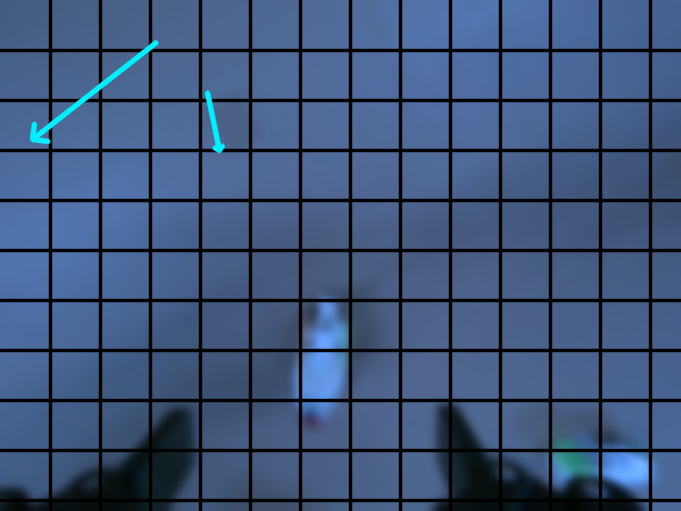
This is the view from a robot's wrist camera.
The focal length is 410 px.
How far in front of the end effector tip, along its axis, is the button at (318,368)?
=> 9.1 centimetres
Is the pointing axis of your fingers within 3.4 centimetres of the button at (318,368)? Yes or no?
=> Yes
